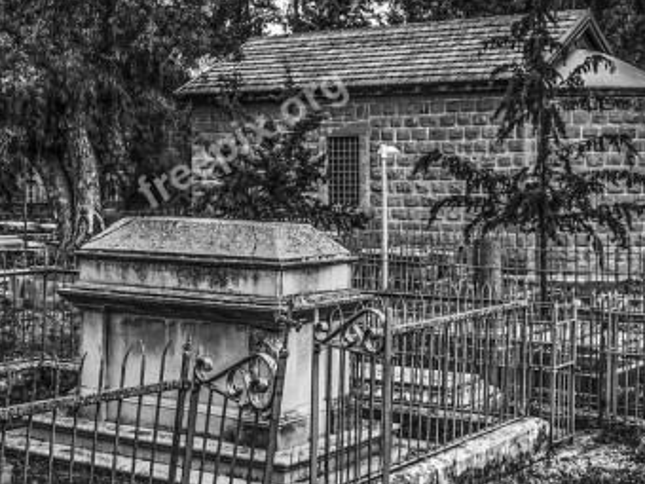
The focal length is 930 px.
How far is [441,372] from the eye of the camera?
23.5 feet

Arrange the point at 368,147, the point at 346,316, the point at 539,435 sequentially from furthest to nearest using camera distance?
1. the point at 368,147
2. the point at 539,435
3. the point at 346,316

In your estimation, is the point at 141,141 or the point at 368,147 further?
the point at 141,141

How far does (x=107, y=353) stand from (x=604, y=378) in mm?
5183

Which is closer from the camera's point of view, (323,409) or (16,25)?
(323,409)

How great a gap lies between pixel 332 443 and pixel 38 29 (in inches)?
769

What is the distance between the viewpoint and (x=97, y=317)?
7.18m

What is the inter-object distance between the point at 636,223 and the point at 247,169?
997 cm

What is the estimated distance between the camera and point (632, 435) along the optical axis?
8.70 metres

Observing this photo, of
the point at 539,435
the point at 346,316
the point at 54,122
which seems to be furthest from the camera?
the point at 54,122

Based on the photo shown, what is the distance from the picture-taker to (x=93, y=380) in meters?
7.18

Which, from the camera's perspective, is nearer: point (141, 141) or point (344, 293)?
point (344, 293)

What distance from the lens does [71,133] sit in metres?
24.8

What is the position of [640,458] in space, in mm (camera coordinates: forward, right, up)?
(7886, 2613, -1778)

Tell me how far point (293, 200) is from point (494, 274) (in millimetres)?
2915

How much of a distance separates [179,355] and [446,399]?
2.37 metres

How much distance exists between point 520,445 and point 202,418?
258 centimetres

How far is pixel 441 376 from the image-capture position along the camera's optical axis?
280 inches

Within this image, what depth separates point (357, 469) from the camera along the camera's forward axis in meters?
5.95

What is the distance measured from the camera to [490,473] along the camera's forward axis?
7090mm

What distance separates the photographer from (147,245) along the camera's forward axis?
695 cm

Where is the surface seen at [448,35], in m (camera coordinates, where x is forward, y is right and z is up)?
(20.70, 2.79, 4.60)

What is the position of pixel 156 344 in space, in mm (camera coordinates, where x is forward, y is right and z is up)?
(6940, -1241, -760)
